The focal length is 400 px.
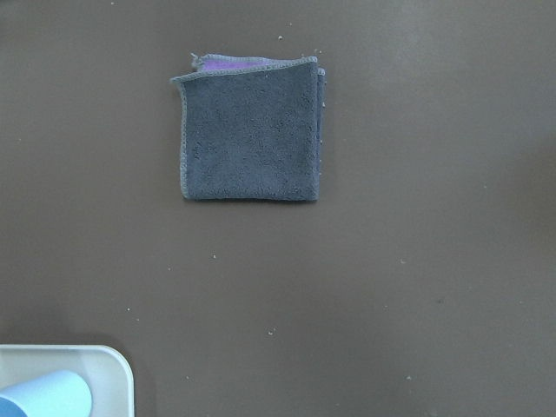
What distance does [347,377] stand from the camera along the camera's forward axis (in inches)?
13.55

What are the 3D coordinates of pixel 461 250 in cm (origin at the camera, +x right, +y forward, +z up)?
(15.3, 33.6, -3.6)

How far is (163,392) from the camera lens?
367 mm

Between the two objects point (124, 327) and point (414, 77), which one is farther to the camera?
point (124, 327)

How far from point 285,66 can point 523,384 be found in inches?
13.02

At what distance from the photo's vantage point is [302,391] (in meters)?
0.35

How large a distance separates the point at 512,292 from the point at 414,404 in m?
0.12

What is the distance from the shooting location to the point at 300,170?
1.136ft

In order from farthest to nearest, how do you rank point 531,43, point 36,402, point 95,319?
point 95,319, point 531,43, point 36,402

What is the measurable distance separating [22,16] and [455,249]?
478mm

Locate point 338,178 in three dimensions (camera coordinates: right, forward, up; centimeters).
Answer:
(5.2, 35.4, 2.5)

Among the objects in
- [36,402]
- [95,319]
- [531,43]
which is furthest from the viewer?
[95,319]

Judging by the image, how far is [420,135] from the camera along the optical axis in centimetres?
34.5

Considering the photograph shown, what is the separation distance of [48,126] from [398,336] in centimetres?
38.5

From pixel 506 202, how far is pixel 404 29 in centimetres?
17.3

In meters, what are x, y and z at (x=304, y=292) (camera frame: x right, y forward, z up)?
(0.022, 0.353, -0.075)

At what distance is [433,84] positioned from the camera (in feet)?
1.13

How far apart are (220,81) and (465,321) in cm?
29.5

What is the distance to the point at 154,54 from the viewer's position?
0.39m

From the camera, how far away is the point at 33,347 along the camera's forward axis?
381 mm

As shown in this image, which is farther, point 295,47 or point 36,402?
point 295,47

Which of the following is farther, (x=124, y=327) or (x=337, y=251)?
(x=124, y=327)

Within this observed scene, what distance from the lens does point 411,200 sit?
1.128 ft
